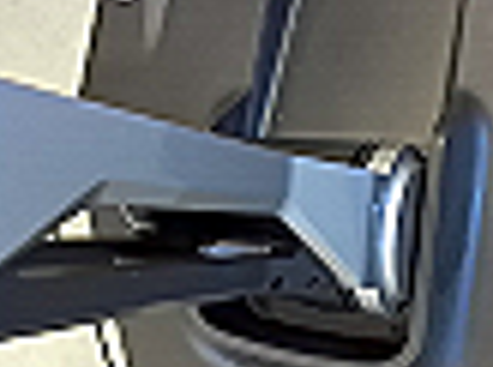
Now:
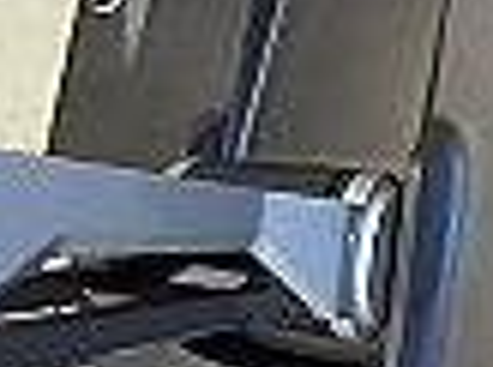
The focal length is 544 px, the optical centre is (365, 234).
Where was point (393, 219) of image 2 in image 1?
[417, 194]
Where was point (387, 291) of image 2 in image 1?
[411, 266]
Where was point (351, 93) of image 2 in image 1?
[372, 70]
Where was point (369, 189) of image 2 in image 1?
[393, 160]
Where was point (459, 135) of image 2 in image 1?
[483, 106]
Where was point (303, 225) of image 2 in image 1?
[330, 192]
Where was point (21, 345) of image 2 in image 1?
[65, 290]
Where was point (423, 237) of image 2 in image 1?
[448, 209]
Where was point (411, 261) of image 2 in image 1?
[436, 232]
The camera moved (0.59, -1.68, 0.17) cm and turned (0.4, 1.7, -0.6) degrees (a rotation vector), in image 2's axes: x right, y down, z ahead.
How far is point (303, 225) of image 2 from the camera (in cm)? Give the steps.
Match in image 1: (330, 192)
Lens distortion: small
Without the rotation = (330, 192) rotated by (-0.4, -1.7, 0.6) degrees = (314, 195)
Parallax in y = 195 - 225 = -30 px
Pixels from centre = 195 - 234 = -39 px
Depth = (focal length · move down - pixels from centre · move ahead) / parallax = (544 · (-1.68) - (-39) · 0.17) / (-30) = (-913.92 - (-6.63)) / (-30) = -907.29 / (-30) = 30.2 cm
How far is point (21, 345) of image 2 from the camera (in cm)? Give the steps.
Match in image 1: (65, 290)
Lens distortion: small
Without the rotation = (65, 290) rotated by (-0.4, -1.7, 0.6) degrees = (43, 292)
Parallax in y = 292 - 345 = -53 px
Pixels from centre = 292 - 234 = 58 px
Depth = (focal length · move down - pixels from centre · move ahead) / parallax = (544 · (-1.68) - 58 · 0.17) / (-53) = (-913.92 - 9.86) / (-53) = -923.78 / (-53) = 17.4 cm
